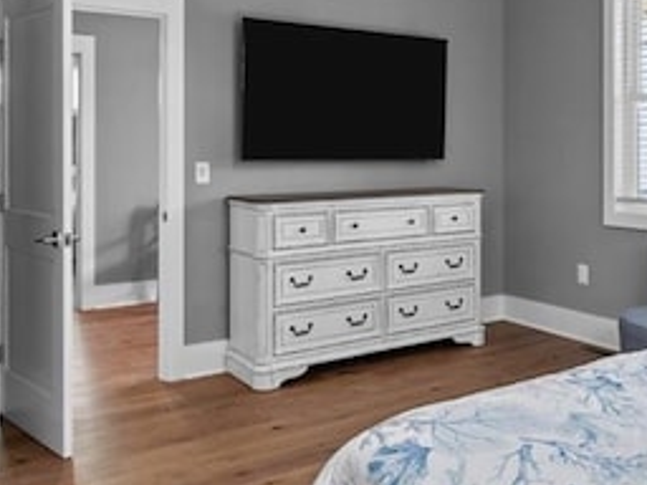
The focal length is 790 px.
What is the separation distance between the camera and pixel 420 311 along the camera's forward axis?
4733mm

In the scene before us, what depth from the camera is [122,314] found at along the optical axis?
21.0 feet

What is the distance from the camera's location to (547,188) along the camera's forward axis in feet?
16.8

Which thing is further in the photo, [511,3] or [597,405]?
[511,3]

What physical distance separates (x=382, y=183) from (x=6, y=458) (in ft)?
8.32

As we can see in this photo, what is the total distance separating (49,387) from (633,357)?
2.44 m

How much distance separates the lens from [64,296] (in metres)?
3.51

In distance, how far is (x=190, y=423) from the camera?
12.7ft

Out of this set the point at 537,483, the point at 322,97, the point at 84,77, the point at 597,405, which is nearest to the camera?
the point at 537,483

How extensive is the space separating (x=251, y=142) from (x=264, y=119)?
15 cm

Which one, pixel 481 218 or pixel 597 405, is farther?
pixel 481 218

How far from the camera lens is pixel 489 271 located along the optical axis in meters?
5.48

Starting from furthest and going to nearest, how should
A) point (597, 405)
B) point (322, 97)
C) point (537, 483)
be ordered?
point (322, 97) > point (597, 405) > point (537, 483)

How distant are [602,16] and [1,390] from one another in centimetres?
379

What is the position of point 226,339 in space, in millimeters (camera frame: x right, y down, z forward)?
(-505, 518, 4650)

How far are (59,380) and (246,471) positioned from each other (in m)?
0.86

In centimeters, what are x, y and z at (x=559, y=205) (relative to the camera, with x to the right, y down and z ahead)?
(156, -24, 501)

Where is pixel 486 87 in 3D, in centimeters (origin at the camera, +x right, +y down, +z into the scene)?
(115, -109, 535)

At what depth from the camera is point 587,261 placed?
15.8 ft

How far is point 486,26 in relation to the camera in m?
5.28

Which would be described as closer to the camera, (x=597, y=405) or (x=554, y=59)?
(x=597, y=405)

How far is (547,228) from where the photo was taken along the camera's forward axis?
5133 millimetres

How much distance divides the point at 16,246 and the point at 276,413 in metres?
1.42
